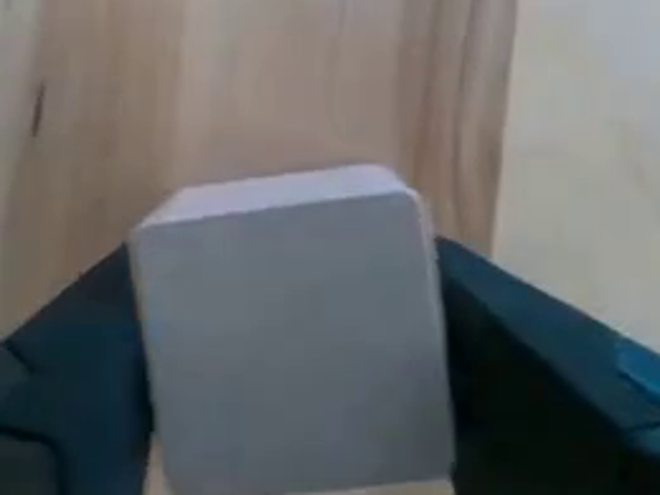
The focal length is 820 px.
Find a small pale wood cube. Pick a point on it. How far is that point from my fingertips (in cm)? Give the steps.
Where the fingertips would meet: pixel (295, 271), depth ≈ 10.9 cm
Small pale wood cube: pixel (285, 262), depth ≈ 8.2 cm
Ahead = object depth − fingertip depth = 8.2 − 10.9 = -2.7 cm
Right of the fingertips ≈ -0.4 cm
Down from the fingertips ≈ -0.5 cm
Distance = √(ahead² + right² + down²) = √((-2.7)² + (-0.4)² + (-0.5)²) = 2.8 cm
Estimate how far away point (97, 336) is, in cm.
7.6
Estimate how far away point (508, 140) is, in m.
0.106
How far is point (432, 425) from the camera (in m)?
0.082
